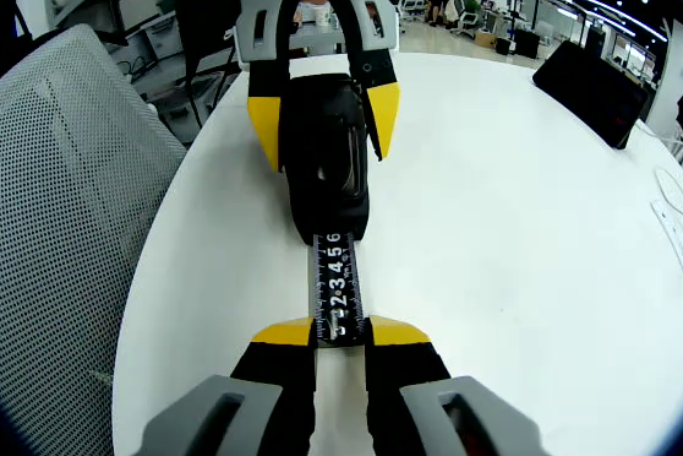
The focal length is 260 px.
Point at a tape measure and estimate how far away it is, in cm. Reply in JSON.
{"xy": [338, 311], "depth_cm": 11.9}
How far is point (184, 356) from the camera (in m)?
0.11
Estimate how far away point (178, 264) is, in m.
0.15
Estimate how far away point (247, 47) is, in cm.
12.9
